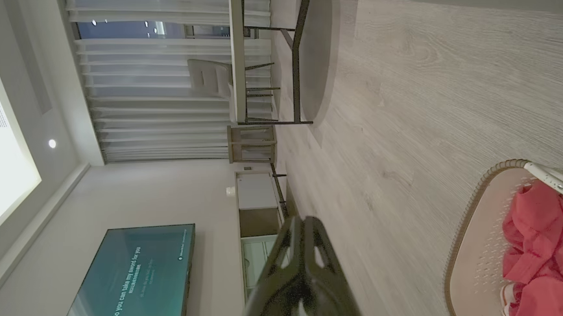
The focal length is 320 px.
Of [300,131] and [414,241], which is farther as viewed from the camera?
[300,131]

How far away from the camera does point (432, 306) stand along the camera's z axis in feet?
2.564

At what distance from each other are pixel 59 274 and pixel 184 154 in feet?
6.988

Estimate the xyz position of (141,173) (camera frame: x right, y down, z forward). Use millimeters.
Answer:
(-1758, 206, 4155)

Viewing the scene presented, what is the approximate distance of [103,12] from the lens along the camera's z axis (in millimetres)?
3640

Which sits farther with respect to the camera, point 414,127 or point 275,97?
point 275,97

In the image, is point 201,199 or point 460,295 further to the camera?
point 201,199

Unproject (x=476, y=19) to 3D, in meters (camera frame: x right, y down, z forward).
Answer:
(0.374, -0.266, 0.600)

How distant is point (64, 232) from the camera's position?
3166 mm

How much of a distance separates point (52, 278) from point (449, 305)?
3.147 meters

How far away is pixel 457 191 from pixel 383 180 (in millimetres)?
369

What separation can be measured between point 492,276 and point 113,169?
453.9cm

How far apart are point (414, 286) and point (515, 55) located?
643 millimetres

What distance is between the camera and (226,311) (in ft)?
7.560

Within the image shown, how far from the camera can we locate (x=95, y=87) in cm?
399.8

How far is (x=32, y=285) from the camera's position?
259.5 cm

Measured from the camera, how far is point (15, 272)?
2715 millimetres

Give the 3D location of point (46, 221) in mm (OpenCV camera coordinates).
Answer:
(-2346, 643, 3286)

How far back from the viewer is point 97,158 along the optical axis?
14.113ft

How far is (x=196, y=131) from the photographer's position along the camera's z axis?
4.359 meters

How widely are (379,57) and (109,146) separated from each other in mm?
4214

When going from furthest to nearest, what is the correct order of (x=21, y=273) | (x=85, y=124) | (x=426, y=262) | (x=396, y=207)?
(x=85, y=124)
(x=21, y=273)
(x=396, y=207)
(x=426, y=262)

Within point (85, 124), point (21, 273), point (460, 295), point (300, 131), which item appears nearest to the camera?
point (460, 295)
